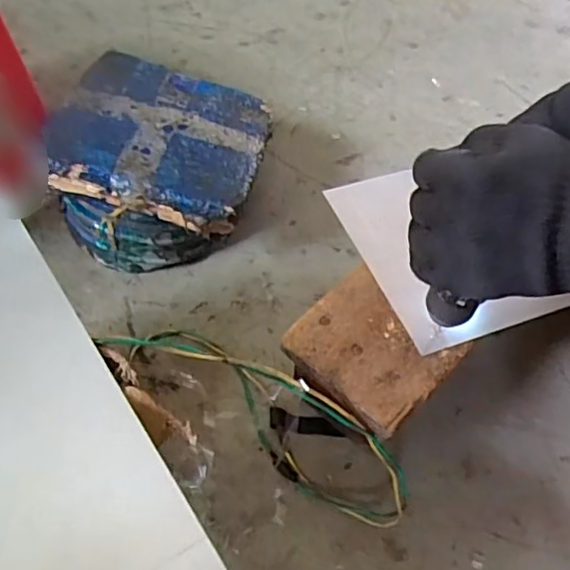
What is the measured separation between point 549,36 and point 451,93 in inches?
9.70

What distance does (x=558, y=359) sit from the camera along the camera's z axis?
2.110ft

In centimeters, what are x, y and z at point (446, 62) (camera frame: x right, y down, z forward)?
(28.0, -38.5, 101.4)

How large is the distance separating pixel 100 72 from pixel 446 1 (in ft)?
2.477

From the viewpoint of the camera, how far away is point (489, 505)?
54.9 cm

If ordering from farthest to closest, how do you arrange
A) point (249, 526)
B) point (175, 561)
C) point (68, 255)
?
point (68, 255)
point (249, 526)
point (175, 561)

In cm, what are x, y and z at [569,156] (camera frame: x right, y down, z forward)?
(15.6, -7.1, 32.3)

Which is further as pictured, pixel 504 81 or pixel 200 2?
pixel 200 2

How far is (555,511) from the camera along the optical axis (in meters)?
0.546

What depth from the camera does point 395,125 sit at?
3.000 feet

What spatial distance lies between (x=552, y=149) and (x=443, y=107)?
2.187 feet

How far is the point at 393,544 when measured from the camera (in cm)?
52.4

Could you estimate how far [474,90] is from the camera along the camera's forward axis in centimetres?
97.1

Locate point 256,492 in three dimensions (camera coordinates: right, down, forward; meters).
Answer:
(-0.027, 0.192, 0.540)

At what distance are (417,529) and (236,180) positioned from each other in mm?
394

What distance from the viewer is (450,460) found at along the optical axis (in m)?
0.579

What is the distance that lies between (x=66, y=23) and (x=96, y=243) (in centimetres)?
58.6

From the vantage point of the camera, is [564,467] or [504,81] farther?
[504,81]

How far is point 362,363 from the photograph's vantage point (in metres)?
0.473

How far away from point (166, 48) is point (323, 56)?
278mm

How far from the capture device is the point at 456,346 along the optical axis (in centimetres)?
48.5

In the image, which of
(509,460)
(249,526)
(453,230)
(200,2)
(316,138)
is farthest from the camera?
(200,2)

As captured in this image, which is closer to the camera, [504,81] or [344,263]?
[344,263]
